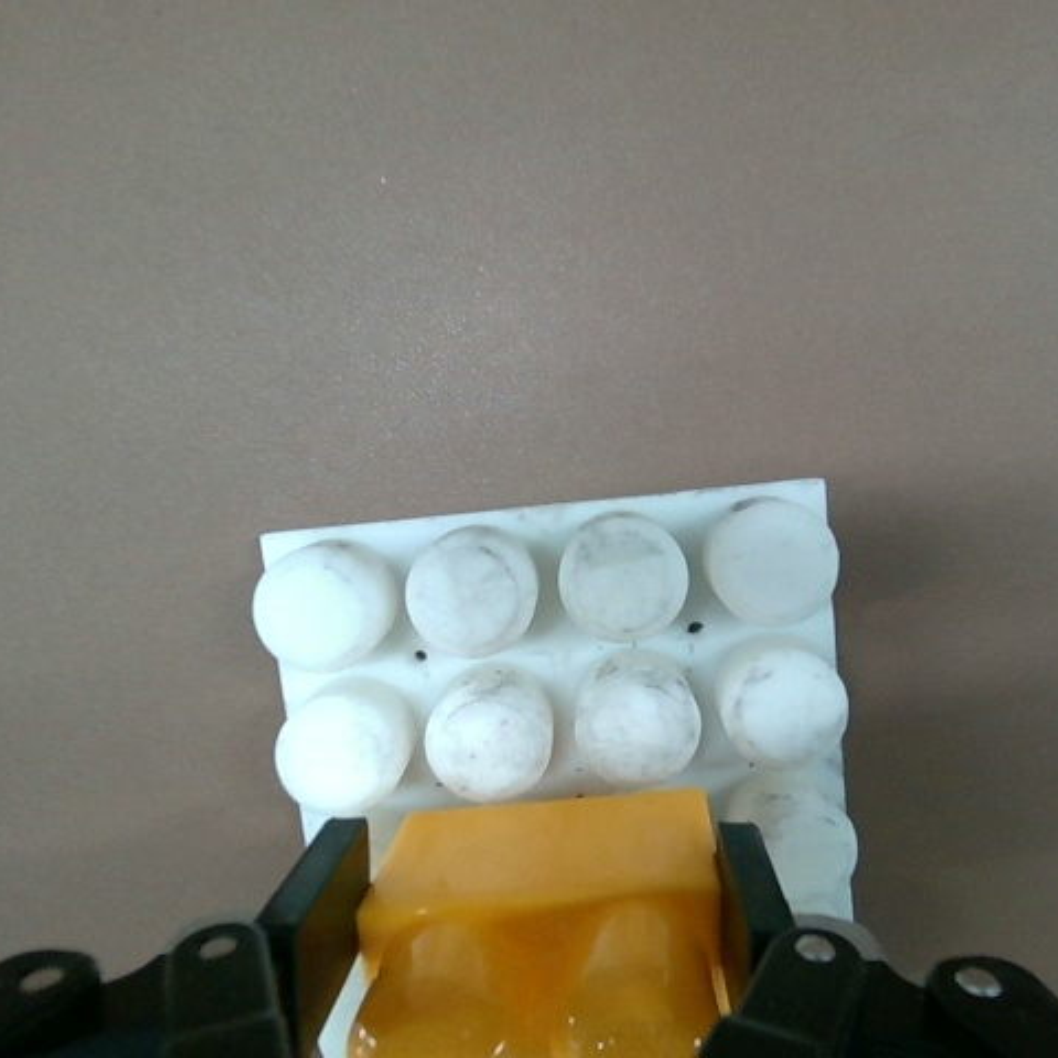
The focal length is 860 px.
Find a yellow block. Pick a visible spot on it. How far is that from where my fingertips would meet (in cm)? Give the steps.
Where the fingertips would meet: at (541, 861), depth ≈ 16.4 cm
Yellow block: at (552, 926), depth ≈ 13.8 cm
Forward = object depth − fingertip depth = 13.8 − 16.4 = -2.6 cm
Right of the fingertips ≈ 0.3 cm
Down from the fingertips ≈ 0.1 cm
Straight-line distance = √(forward² + right² + down²) = √((-2.6)² + 0.3² + 0.1²) = 2.6 cm
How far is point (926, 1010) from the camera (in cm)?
10.6
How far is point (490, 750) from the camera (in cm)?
18.0
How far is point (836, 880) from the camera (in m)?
0.185
